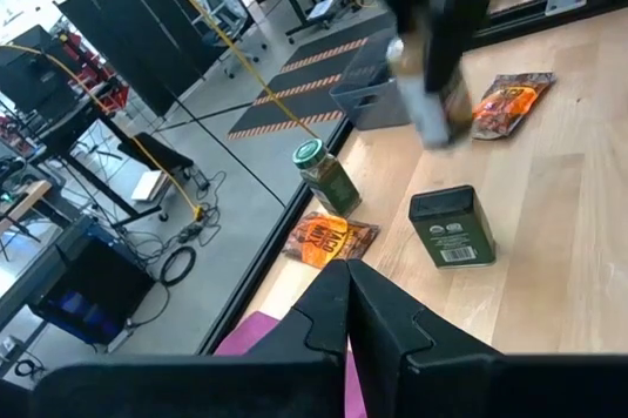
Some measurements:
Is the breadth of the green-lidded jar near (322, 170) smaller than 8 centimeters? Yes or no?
yes
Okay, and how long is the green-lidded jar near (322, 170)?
Tip to tip, the green-lidded jar near (322, 170) measures about 11.4 centimeters.
